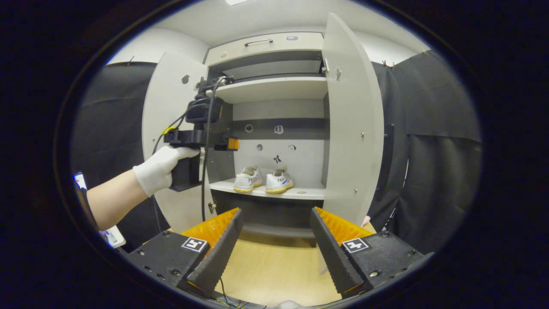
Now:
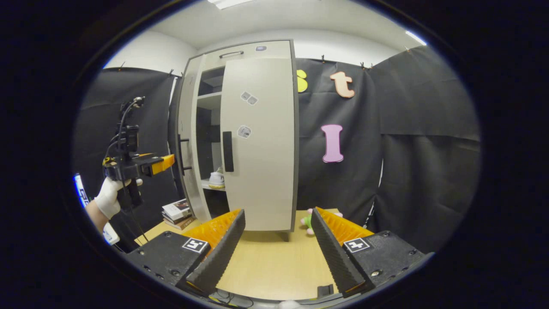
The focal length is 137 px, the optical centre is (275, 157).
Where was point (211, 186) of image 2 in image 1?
[237, 190]
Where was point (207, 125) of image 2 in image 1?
[229, 121]
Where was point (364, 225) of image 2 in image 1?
[383, 227]
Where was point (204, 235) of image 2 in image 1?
on the gripper
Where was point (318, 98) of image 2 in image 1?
hidden
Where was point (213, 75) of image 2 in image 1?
[236, 66]
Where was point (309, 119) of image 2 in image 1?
hidden
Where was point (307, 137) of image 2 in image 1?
hidden
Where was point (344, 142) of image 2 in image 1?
hidden
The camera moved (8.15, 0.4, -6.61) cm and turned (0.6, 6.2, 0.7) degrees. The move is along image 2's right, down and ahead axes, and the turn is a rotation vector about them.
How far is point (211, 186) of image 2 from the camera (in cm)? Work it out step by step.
Same point in image 1: (237, 190)
Lens distortion: too large to triangulate
Depth ≈ 52.0 cm
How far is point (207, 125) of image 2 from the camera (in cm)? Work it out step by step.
Same point in image 1: (229, 121)
Lens distortion: too large to triangulate
Depth ≈ 72.5 cm
